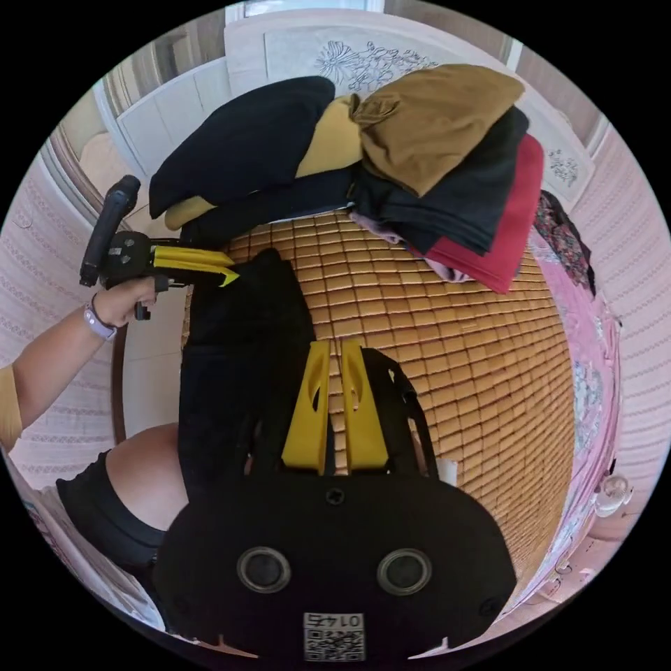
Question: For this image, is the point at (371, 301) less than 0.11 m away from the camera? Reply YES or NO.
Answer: NO.

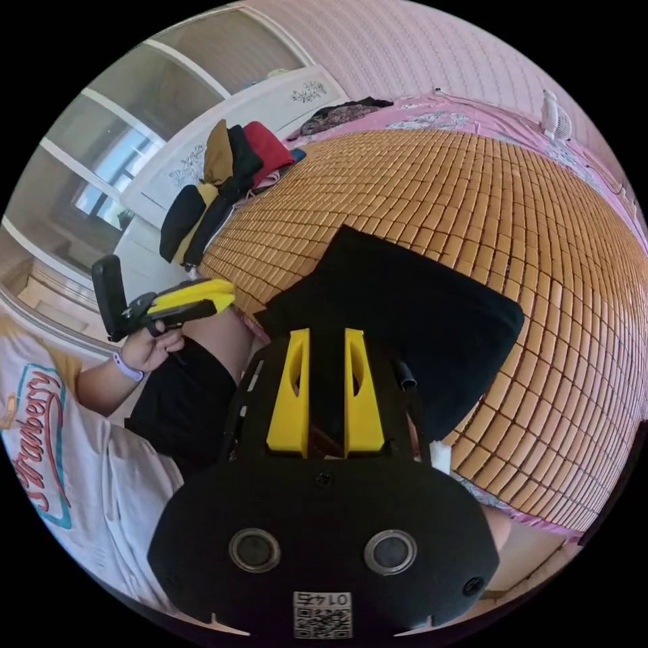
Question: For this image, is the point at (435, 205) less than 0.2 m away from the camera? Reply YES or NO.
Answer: NO.

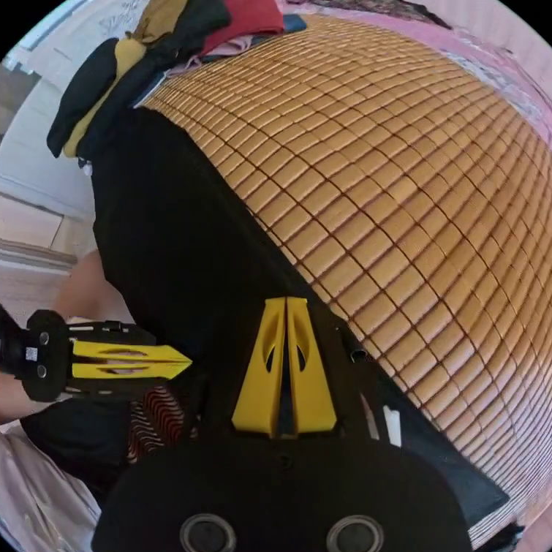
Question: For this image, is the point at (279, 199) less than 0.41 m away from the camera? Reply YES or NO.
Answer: YES.

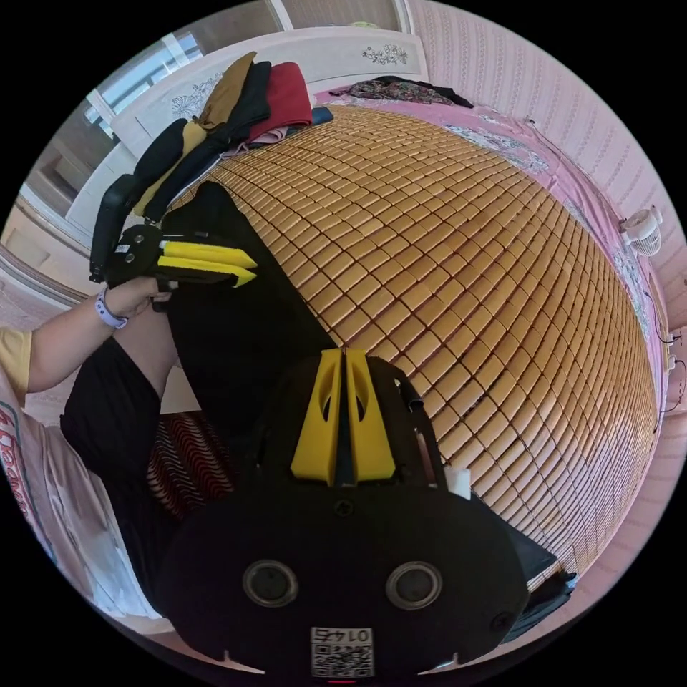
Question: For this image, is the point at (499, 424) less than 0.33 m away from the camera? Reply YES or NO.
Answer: YES.

